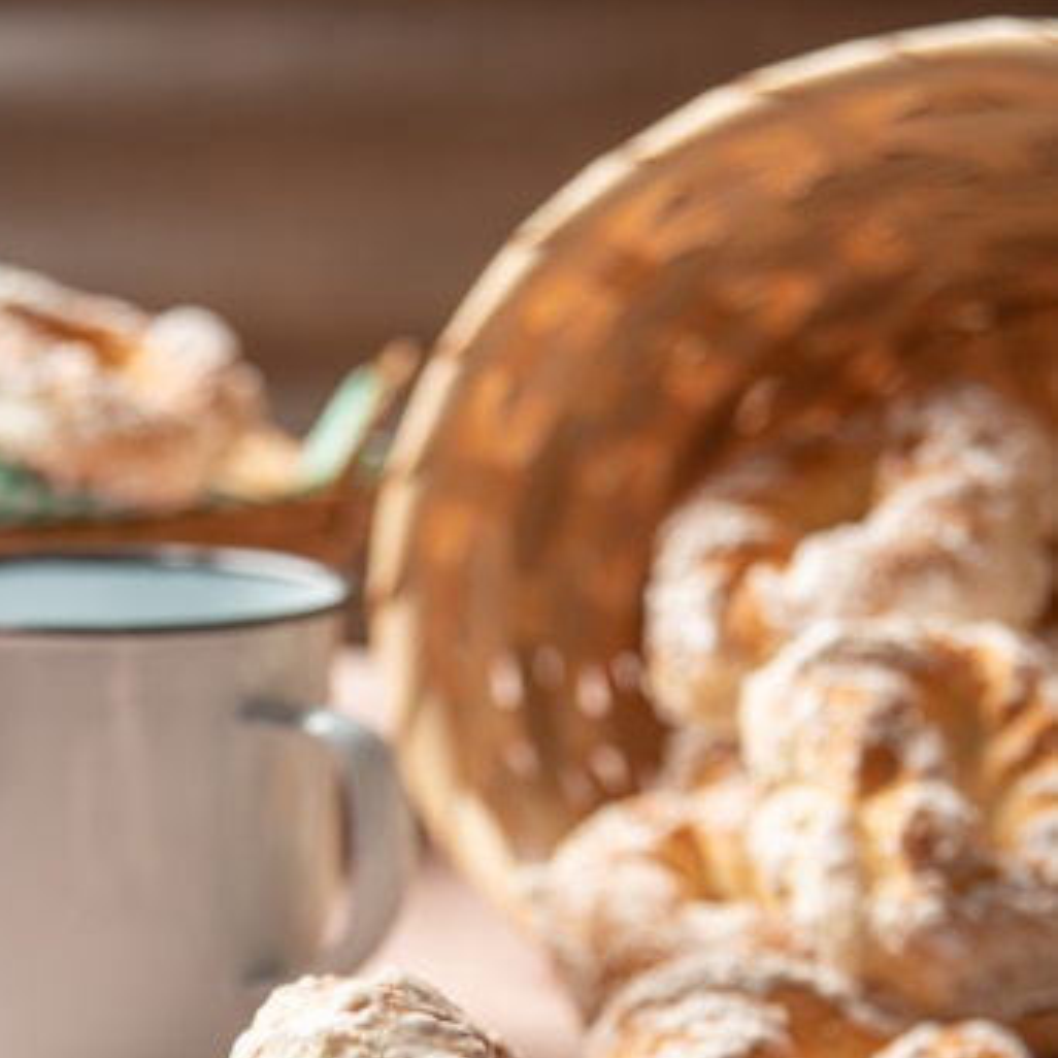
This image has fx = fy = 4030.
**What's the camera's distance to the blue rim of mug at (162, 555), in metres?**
0.691 metres or so.

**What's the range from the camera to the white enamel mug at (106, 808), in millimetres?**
Roughly 637 millimetres from the viewpoint.

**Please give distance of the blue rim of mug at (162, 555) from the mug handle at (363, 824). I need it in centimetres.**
Looks like 7.3 centimetres.

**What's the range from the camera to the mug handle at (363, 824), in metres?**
Looks like 0.648 metres.

